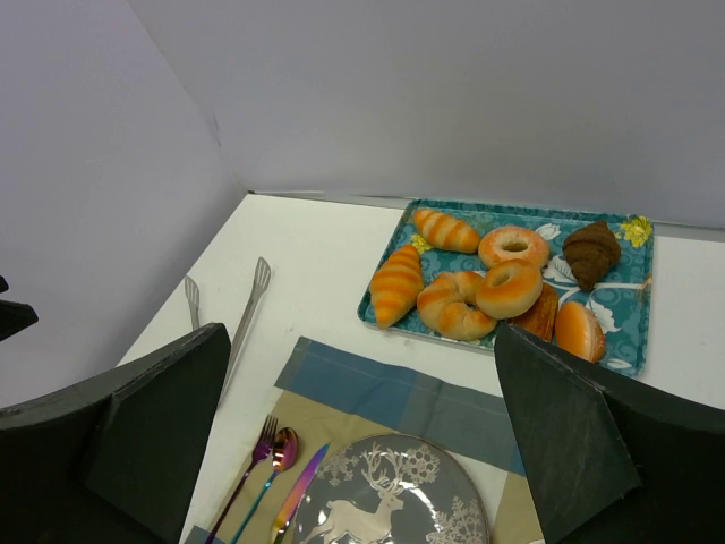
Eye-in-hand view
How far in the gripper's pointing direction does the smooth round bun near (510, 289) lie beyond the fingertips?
About 26.2 cm
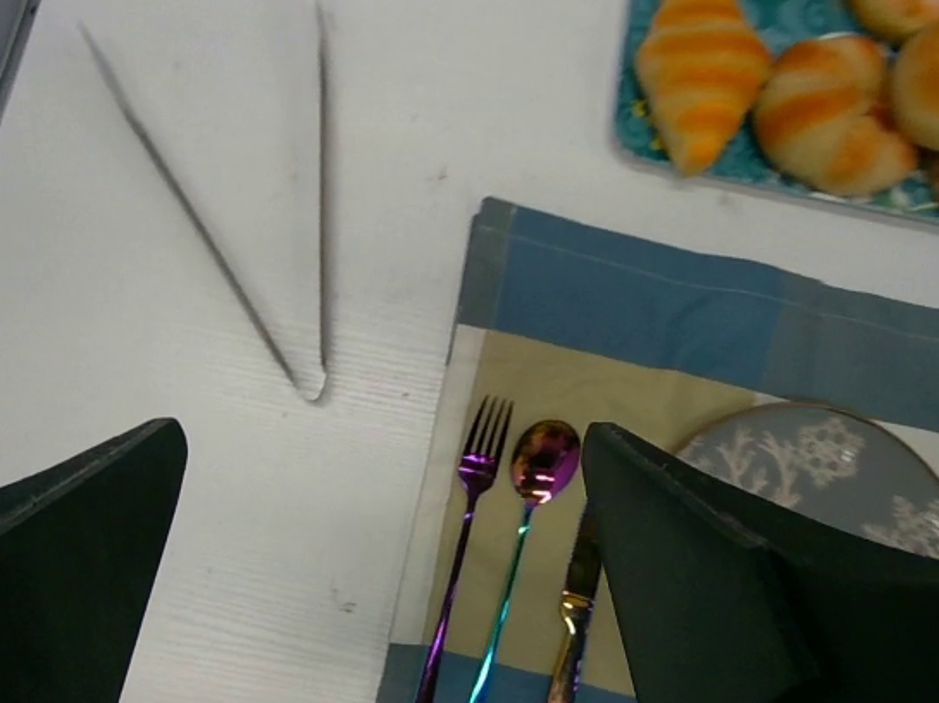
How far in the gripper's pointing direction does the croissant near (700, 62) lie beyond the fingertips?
About 31.4 cm
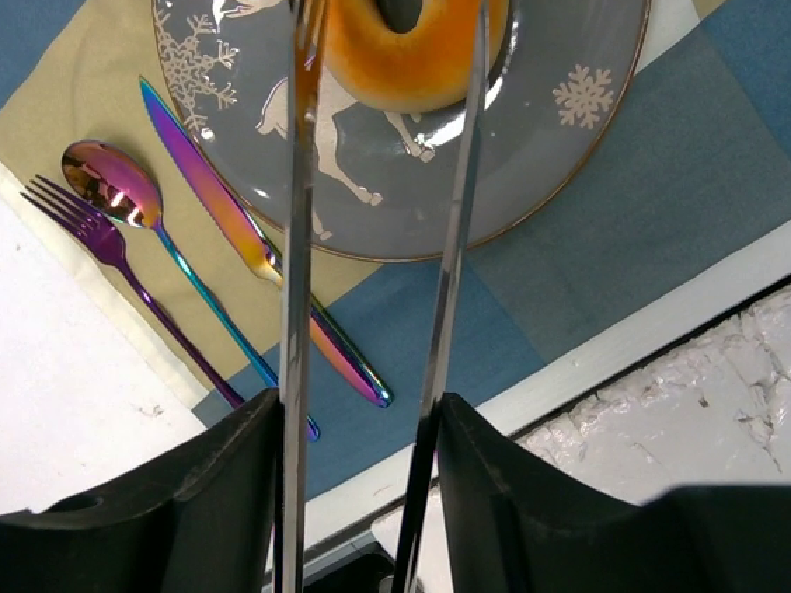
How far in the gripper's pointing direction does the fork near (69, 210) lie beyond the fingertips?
About 16.8 cm
